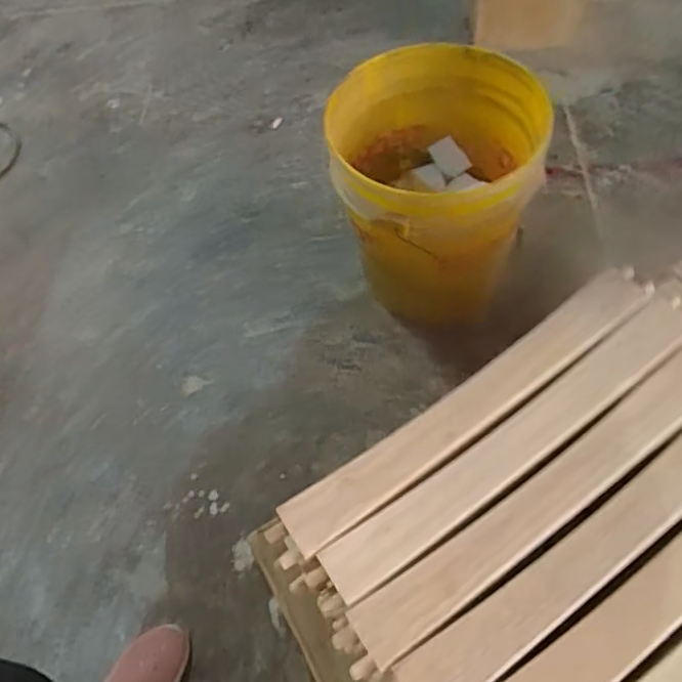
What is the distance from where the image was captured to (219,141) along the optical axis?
4.901 ft

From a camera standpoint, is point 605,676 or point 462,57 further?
point 462,57

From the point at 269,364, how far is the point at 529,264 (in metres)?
0.67

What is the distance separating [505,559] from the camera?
45.4cm

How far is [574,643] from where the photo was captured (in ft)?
1.38

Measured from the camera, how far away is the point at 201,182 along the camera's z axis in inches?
56.05

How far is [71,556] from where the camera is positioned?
1004mm

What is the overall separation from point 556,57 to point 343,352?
3.684 ft

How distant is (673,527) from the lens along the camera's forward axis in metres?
0.46

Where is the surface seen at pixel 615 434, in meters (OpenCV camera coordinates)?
(0.226, 0.077, 0.494)

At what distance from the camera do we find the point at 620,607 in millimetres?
430

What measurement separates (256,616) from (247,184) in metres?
0.94

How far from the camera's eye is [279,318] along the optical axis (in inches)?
47.82

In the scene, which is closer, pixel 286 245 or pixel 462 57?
pixel 462 57

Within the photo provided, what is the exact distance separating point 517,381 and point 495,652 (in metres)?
0.21

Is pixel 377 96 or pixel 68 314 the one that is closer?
pixel 377 96

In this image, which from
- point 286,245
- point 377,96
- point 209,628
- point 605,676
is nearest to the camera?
point 605,676

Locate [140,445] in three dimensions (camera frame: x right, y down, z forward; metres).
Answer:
(-0.362, 0.190, 1.090)

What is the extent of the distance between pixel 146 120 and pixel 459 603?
148.0 centimetres

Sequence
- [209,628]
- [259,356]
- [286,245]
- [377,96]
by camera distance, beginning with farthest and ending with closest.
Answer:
[286,245], [259,356], [377,96], [209,628]

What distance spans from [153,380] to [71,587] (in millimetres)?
376

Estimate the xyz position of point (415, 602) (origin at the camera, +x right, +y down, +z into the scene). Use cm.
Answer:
(5.5, 19.4, 44.6)

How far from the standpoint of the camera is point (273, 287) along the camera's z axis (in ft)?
4.13
